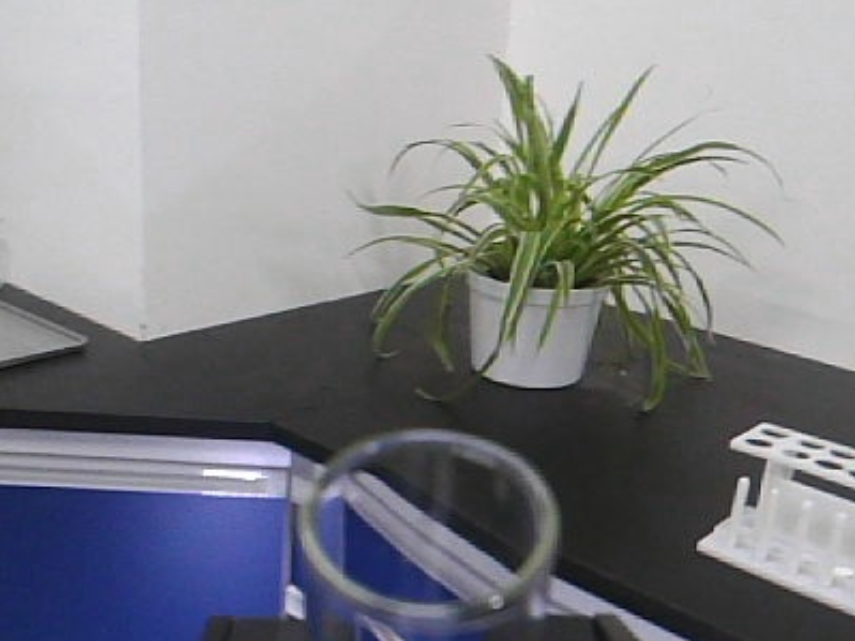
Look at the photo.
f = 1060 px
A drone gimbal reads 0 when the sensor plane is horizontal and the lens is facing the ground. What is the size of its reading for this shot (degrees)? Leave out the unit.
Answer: 73
